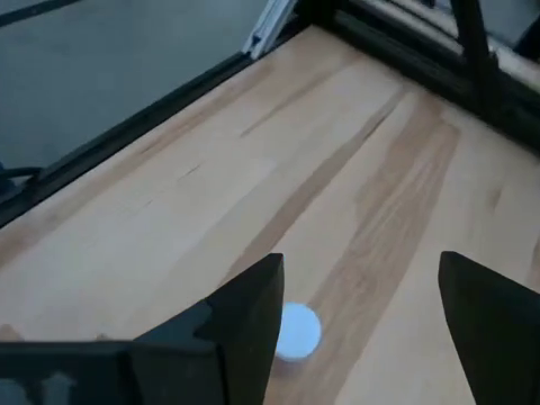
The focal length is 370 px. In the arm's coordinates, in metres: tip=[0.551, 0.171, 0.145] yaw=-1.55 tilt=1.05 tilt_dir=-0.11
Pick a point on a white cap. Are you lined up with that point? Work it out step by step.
White cap: at (302, 330)
Going straight down, the gripper lands at: (302, 349)
Gap right in the picture: about -0.001 m
Gap up in the picture: about 0.009 m
Picture right, in the arm's axes = (cos(yaw), sin(yaw)) = (cos(-1.55), sin(-1.55)) = (0.021, -1.000)
Picture up, in the arm's axes = (-sin(yaw), cos(yaw)) = (1.000, 0.021)
Move = gap right * picture right + gap up * picture up = -0.001 * (0.021, -1.000) + 0.009 * (1.000, 0.021) = (0.009, 0.001) m
Target = tip + move = (0.551, 0.171) + (0.009, 0.001) = (0.560, 0.172) m
Distance to move = sqrt(0.009^2 + 0.001^2) = 0.009 m
Lined up (within 0.02 m)? 0.009 < 0.02, so yes
